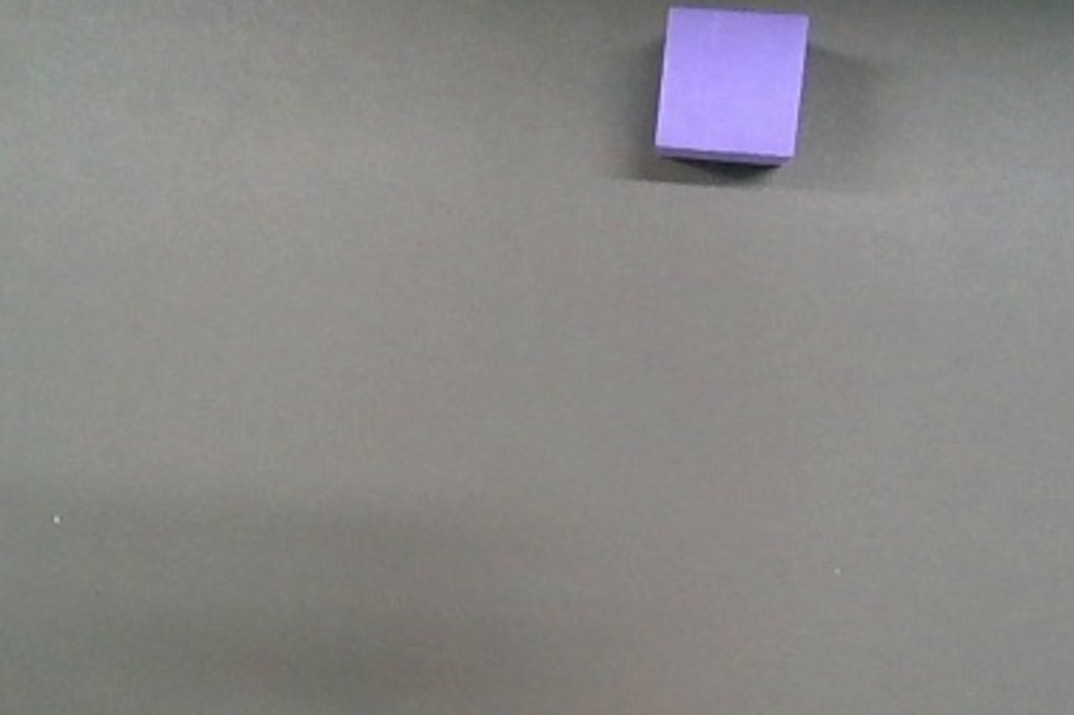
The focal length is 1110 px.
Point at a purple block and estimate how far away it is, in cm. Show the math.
Location: (733, 64)
Opposite edges: (724, 161), (738, 11)
Size in the image = √((738 - 724)² + (161 - 11)²) = 151 px
Actual size ≈ 6.4 cm
Distance = focal length × actual size / size in the image = 1110 × 6.4 / 151 = 47.0 cm
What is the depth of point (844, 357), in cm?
54.8
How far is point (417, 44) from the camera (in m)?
0.548
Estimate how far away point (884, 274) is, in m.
0.539
